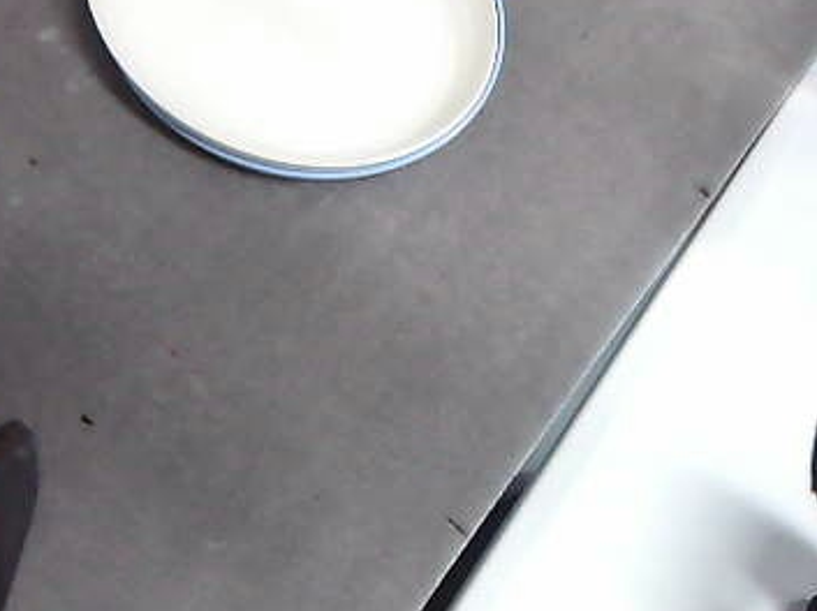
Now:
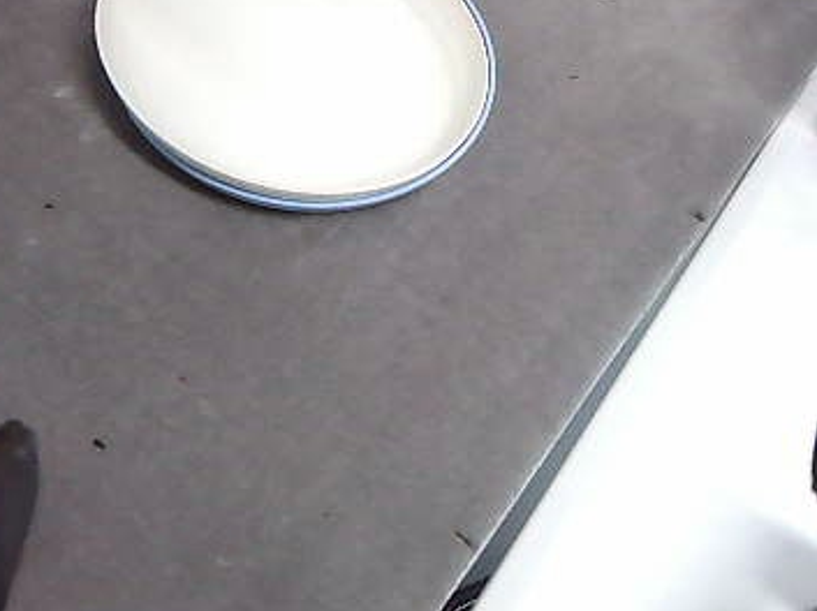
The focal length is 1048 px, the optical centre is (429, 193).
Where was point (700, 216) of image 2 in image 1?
[704, 191]
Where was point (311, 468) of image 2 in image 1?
[303, 450]
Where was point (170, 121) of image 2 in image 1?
[160, 75]
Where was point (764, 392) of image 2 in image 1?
[760, 379]
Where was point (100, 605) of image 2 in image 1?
[88, 588]
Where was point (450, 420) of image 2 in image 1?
[445, 402]
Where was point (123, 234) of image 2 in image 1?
[112, 196]
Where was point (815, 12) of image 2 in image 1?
out of view
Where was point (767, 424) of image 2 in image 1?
[760, 412]
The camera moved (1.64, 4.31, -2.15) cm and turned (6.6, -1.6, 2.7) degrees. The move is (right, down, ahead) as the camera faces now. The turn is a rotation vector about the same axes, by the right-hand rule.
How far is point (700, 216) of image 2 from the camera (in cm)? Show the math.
Same point in image 1: (704, 191)
Lens distortion: small
Corrected for the turn = (704, 191) rotated by (-6.6, 1.6, -2.7) degrees = (740, 299)
Shift in y = 299 - 216 = 83 px
Pixels from centre = 299 - 193 = 106 px
Depth = (focal length * move down - pixels from centre * move ahead) / shift = (1048 * 4.31 - 106 * (-2.15)) / 83 = (4516.88 - (-227.9)) / 83 = 4744.78 / 83 = 57.2 cm
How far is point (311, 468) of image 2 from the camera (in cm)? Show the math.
Same point in image 1: (303, 450)
Lens distortion: small
Corrected for the turn = (303, 450) rotated by (-6.6, 1.6, -2.7) degrees = (344, 587)
Shift in y = 587 - 468 = 119 px
Pixels from centre = 587 - 193 = 394 px
Depth = (focal length * move down - pixels from centre * move ahead) / shift = (1048 * 4.31 - 394 * (-2.15)) / 119 = (4516.88 - (-847.1)) / 119 = 5363.98 / 119 = 45.1 cm
